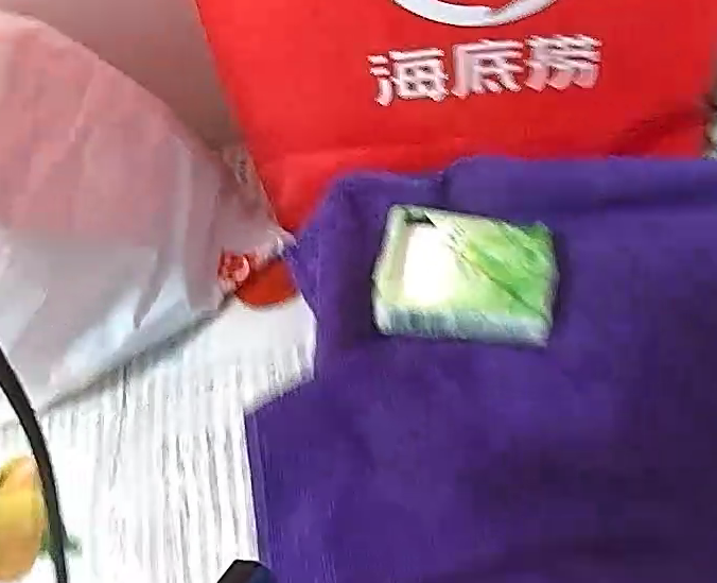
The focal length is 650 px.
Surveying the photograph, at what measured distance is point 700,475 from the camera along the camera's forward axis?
0.226 metres

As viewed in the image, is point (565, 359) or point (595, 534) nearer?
point (595, 534)

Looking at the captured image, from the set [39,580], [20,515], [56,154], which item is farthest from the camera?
[20,515]

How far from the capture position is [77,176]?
24.0 cm

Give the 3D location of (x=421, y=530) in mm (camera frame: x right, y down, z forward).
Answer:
(20, 83, 216)

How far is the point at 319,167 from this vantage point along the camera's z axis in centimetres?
31.6

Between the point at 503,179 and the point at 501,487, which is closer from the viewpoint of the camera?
the point at 501,487

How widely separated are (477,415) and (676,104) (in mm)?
176

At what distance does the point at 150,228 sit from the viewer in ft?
0.925

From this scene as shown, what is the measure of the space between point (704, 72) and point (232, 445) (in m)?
0.275

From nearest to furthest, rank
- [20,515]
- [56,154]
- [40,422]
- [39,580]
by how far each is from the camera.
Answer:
[56,154], [39,580], [20,515], [40,422]

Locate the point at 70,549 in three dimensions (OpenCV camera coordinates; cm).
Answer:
(-14.0, 11.0, 26.6)

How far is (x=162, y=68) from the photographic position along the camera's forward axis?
0.381 meters

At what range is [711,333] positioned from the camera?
0.869 feet

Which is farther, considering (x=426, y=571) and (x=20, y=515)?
(x=20, y=515)

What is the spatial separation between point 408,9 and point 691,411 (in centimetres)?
20.4

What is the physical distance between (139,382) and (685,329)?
10.38 inches

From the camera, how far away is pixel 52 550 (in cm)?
26.7

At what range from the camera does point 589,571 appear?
187mm

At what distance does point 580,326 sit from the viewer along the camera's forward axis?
277mm

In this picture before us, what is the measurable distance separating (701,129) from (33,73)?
306mm

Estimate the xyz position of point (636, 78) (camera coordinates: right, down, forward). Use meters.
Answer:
(0.120, -0.101, 0.266)
